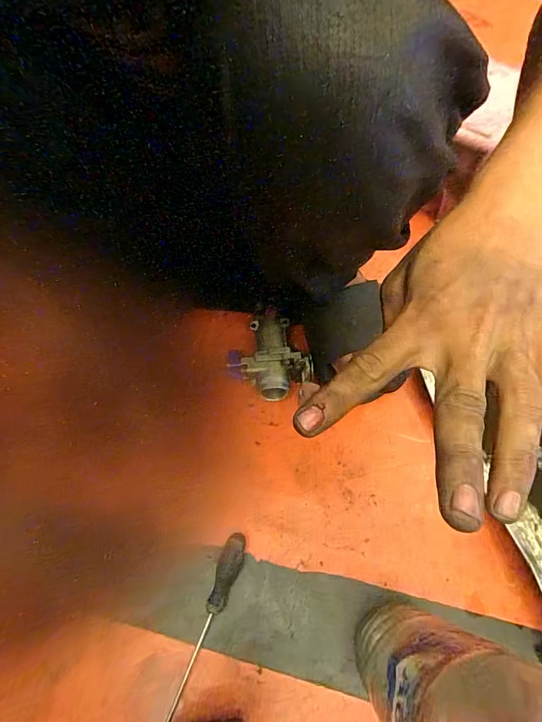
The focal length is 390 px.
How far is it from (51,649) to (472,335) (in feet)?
1.679

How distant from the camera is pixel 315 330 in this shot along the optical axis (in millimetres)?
547

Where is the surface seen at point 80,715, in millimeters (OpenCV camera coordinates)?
(-192, 356, 395)

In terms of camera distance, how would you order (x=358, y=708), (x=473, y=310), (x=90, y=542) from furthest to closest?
(x=90, y=542) → (x=358, y=708) → (x=473, y=310)

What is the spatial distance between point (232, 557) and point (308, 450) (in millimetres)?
151

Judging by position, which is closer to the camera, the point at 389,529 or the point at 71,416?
the point at 71,416

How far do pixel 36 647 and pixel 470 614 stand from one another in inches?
17.89

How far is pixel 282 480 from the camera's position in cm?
48.4

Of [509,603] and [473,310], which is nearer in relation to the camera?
[473,310]

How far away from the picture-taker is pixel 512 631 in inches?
15.60

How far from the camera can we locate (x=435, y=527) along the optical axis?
17.72 inches

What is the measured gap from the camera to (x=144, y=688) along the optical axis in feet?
1.291

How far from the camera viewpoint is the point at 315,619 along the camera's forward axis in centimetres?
41.7

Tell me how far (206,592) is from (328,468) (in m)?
0.193

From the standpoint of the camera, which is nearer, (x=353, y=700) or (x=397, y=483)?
(x=353, y=700)

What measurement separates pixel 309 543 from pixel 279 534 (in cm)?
3.6

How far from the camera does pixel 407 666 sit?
228 millimetres

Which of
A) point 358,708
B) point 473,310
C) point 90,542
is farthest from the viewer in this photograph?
point 90,542

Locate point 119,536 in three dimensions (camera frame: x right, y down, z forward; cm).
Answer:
(-18.3, 21.2, 47.5)

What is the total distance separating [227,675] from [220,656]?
0.058 feet

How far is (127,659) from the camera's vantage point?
406mm

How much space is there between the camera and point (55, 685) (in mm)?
408

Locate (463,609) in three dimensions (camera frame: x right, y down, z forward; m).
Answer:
(0.201, 0.259, 0.410)
